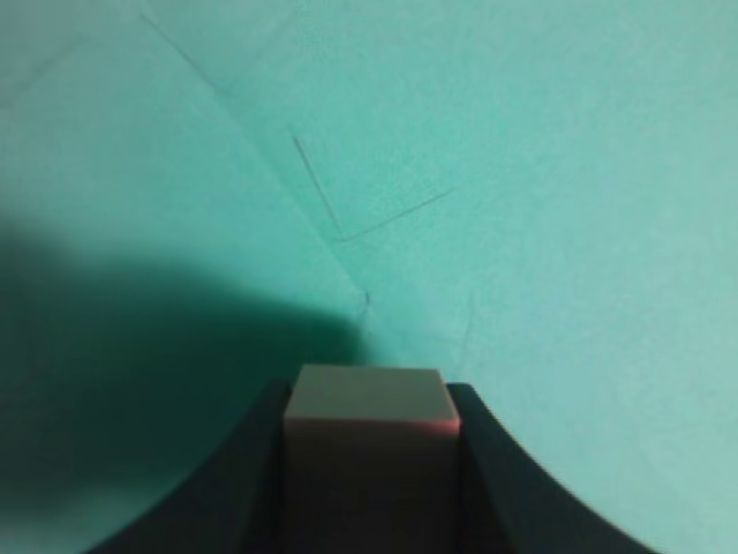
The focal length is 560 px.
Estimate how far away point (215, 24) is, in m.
0.14
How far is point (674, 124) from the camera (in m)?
0.14
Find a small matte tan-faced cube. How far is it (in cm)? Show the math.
Location: (370, 432)
Edge pixels: (285, 459), (457, 459)
Span in pixels = 457 - 285 = 172 px
Real span ≈ 2.9 cm
Distance from the camera = focal length · real span / span in pixels = 560 · 2.9 / 172 = 9.4 cm
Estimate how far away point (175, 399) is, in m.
0.15
